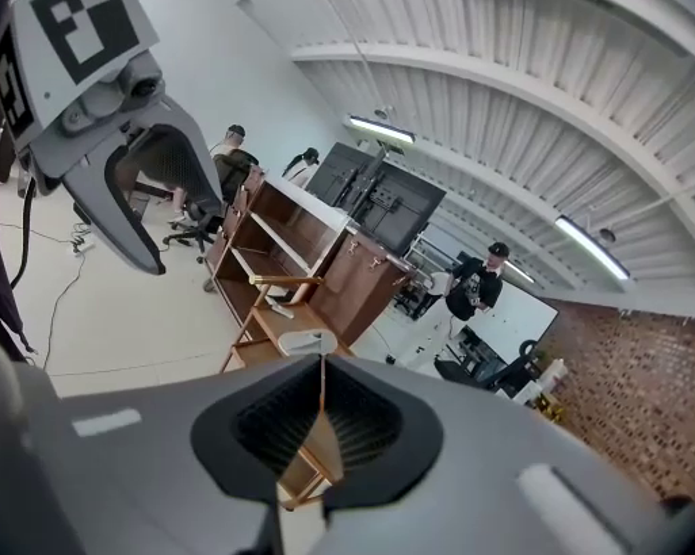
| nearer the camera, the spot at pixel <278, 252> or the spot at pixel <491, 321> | the spot at pixel <278, 252> |
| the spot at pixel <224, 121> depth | 6.5 ft |
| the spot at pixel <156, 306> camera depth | 3.5 ft |
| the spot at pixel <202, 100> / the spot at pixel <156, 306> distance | 8.4 ft |
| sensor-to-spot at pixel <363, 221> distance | 5.4 ft |
